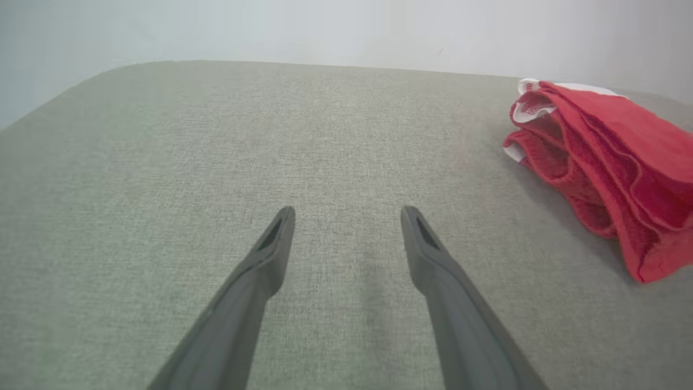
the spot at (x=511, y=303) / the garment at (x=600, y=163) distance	10.8 cm
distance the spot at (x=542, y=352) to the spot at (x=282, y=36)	62.0 cm
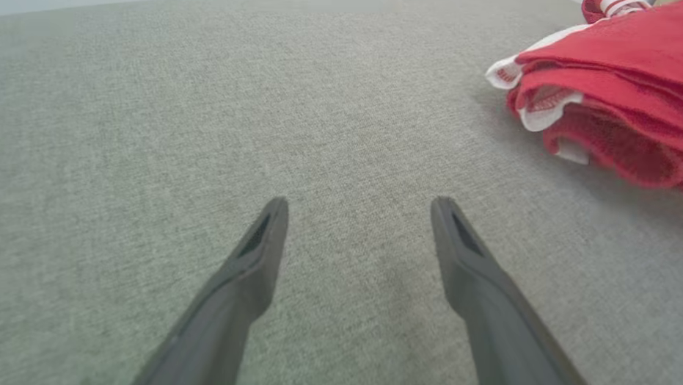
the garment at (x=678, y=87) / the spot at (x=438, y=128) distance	10.4 cm
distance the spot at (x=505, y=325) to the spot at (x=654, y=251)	14.5 cm
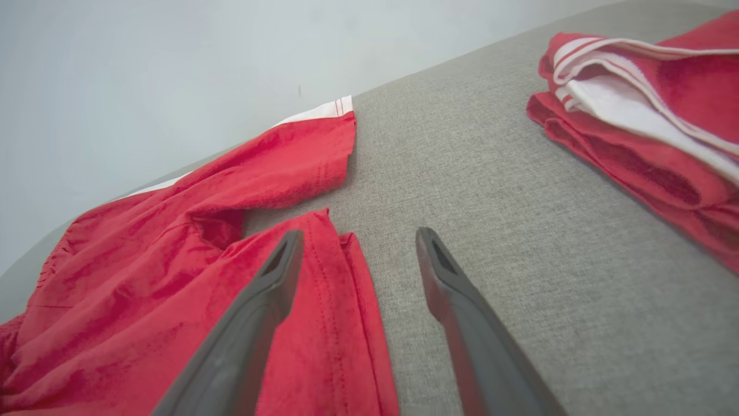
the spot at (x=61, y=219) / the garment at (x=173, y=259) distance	80.4 cm
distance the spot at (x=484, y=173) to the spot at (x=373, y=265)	8.6 cm
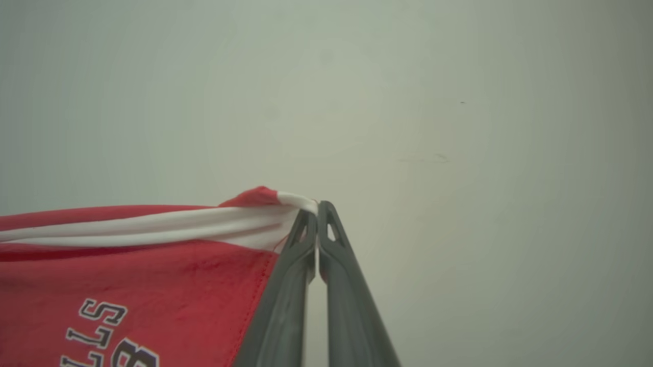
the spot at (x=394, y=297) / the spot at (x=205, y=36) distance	65.4 cm
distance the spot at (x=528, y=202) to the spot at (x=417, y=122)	24.5 cm
